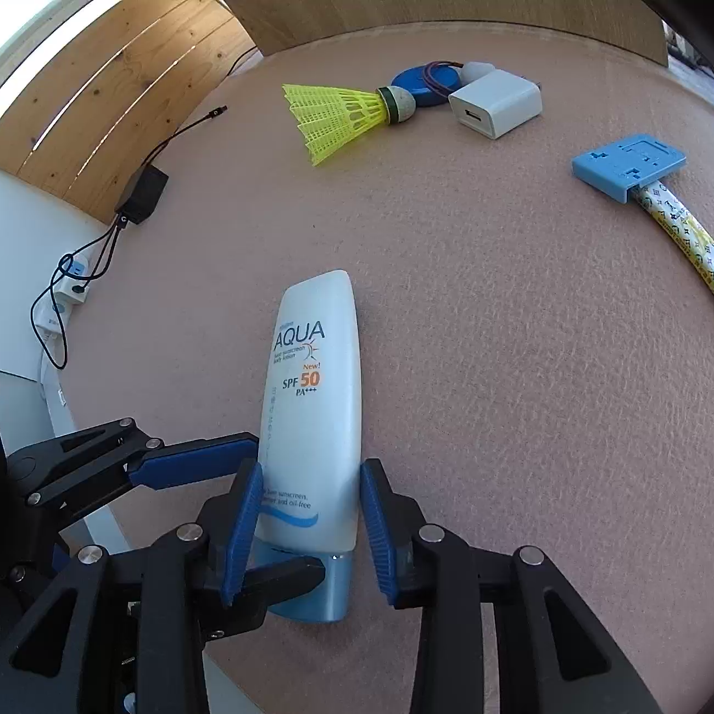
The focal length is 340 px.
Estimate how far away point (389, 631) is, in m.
0.110
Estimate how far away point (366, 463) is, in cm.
11.2
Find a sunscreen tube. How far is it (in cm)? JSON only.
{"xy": [312, 407], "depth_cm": 12.1}
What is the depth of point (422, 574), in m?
0.066
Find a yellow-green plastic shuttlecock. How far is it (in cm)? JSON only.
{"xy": [330, 115], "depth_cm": 15.7}
